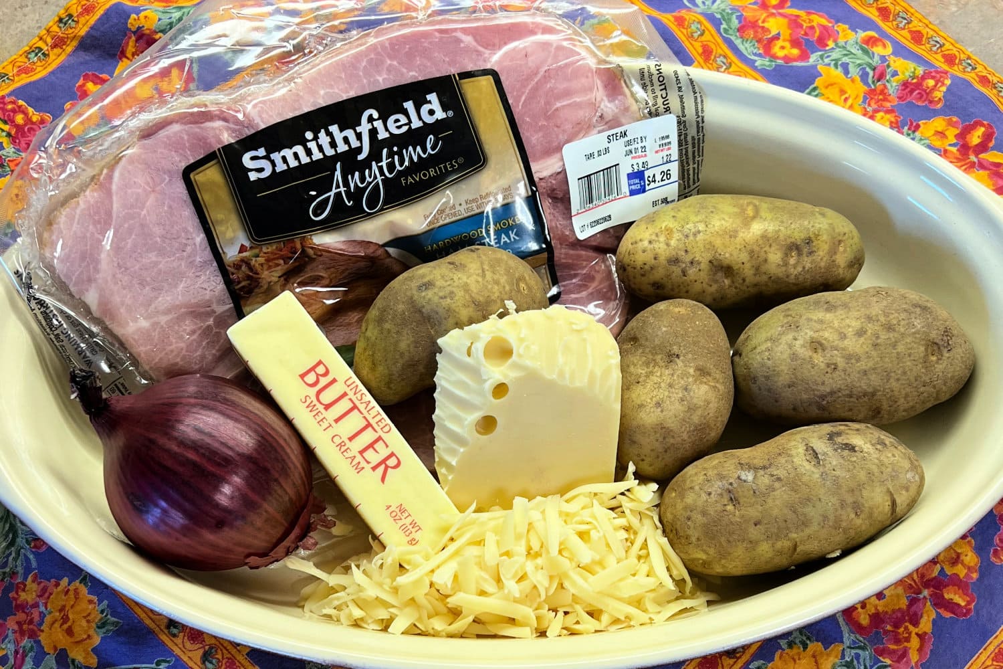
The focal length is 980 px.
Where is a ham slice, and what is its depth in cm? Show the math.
Pixel: (164, 233)
Opposite edges: (52, 265), (618, 76)
Size in the image = √((618 - 52)² + (265 - 76)²) = 597 px
Real size ≈ 25.4 cm
Depth = focal length · real size / size in the image = 980 · 25.4 / 597 = 41.7 cm
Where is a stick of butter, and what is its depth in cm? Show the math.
Pixel: (343, 423)
Opposite edges: (255, 311), (435, 544)
Size in the image = √((435 - 255)² + (544 - 311)²) = 294 px
Real size ≈ 11.6 cm
Depth = focal length · real size / size in the image = 980 · 11.6 / 294 = 38.7 cm
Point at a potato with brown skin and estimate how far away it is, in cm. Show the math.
Pixel: (790, 498)
Opposite edges: (665, 530), (920, 464)
Size in the image = √((920 - 665)² + (530 - 464)²) = 263 px
Real size ≈ 9.9 cm
Depth = focal length · real size / size in the image = 980 · 9.9 / 263 = 36.9 cm
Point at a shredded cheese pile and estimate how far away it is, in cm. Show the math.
Pixel: (521, 572)
Opposite edges: (304, 599), (674, 554)
Size in the image = √((674 - 304)² + (599 - 554)²) = 373 px
Real size ≈ 14.0 cm
Depth = focal length · real size / size in the image = 980 · 14.0 / 373 = 36.8 cm
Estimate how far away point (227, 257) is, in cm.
41.3
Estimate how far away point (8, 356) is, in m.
0.393
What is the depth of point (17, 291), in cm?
40.2
